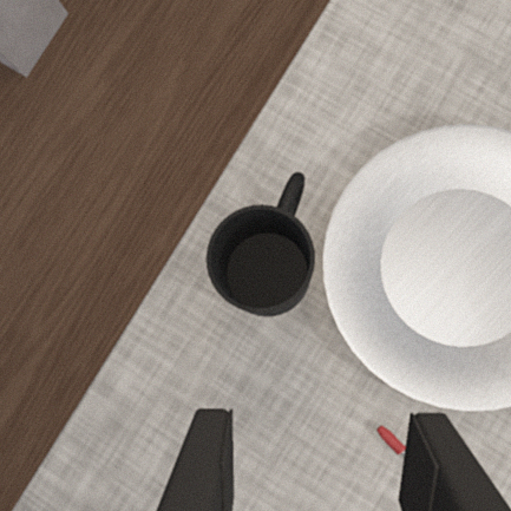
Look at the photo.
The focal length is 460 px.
Tell me whether the jaws would still fall short of the plug once pushed 100 mm along their axis. Yes or no?
Answer:
yes
What's the remaining forward stroke to the mug seen at (263,255)? [mm]
Answer:
280 mm
how far do I still have to push forward to be even with the plate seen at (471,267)
[mm]
Answer:
269 mm
How far must the arm move sideways so the gripper is aligned with the plug? [mm]
Answer:
right by 79 mm
how far r the fingers from pixel (479,178)
[mm]
Answer:
333 mm
Is the plate on the gripper's right or left side?
Answer:
right
L/R offset to the mug seen at (263,255) from the tips? [mm]
Answer:
left by 19 mm
